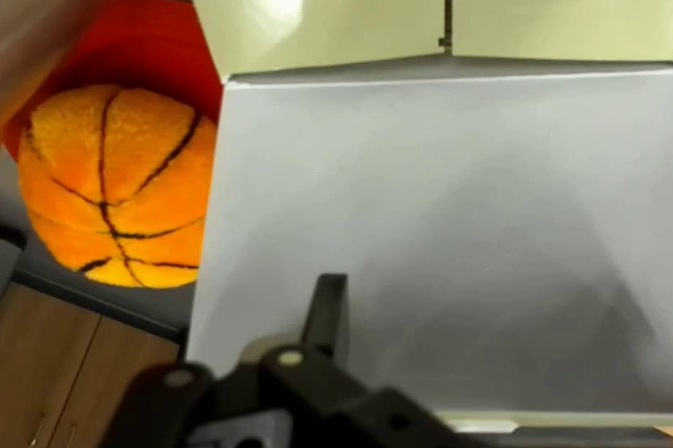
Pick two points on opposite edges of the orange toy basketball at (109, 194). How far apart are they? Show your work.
True size ≈ 12.3 cm
Edge pixels: (97, 280), (125, 89)
Apparent size = √((125 − 97)² + (280 − 89)²) = 193 px
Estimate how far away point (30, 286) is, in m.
2.159
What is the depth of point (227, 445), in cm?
10.9
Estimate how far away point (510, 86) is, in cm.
20.0
